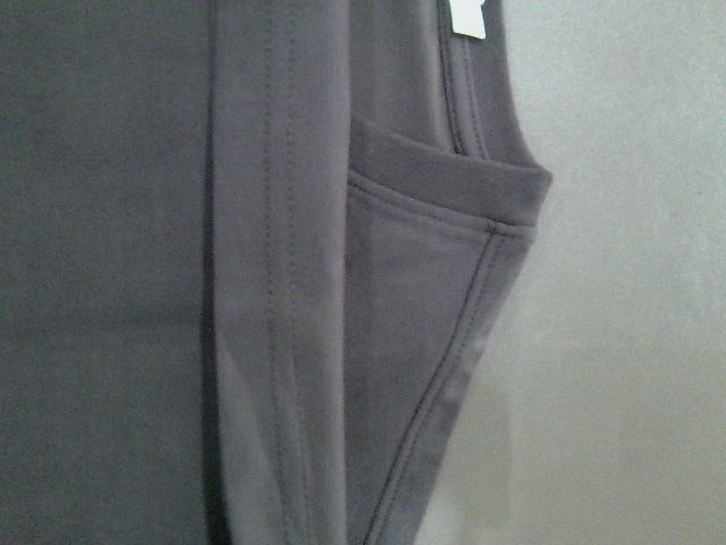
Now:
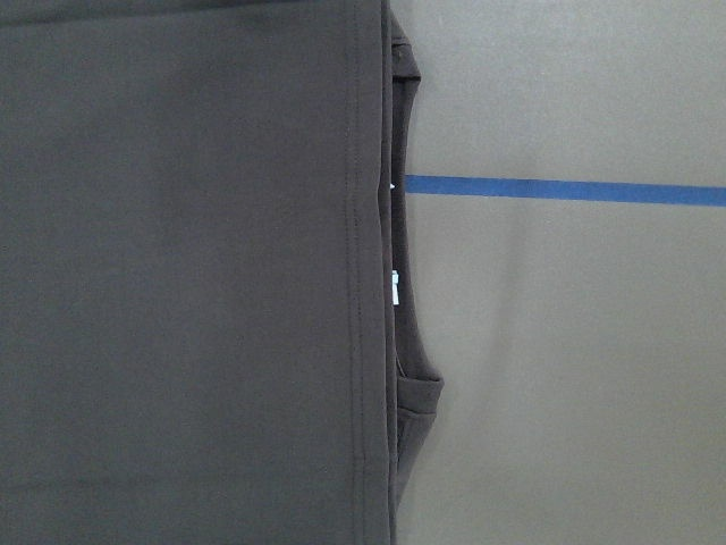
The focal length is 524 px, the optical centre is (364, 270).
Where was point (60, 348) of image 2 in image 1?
out of view
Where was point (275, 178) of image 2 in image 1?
out of view
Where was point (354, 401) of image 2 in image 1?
[406, 198]
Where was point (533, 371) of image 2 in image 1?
[664, 180]
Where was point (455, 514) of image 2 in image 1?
[552, 409]
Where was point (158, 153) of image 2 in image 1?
out of view
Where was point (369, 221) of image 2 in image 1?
out of view
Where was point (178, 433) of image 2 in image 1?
[17, 244]
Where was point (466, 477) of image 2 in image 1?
[571, 345]
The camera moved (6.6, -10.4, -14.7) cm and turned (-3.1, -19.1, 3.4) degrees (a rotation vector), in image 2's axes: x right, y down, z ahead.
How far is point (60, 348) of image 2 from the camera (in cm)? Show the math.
Same point in image 1: out of view, so can't triangulate
Depth by eye ≈ 30.9 cm
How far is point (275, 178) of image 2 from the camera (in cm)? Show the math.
Same point in image 1: out of view, so can't triangulate
Depth by eye ≈ 29.2 cm
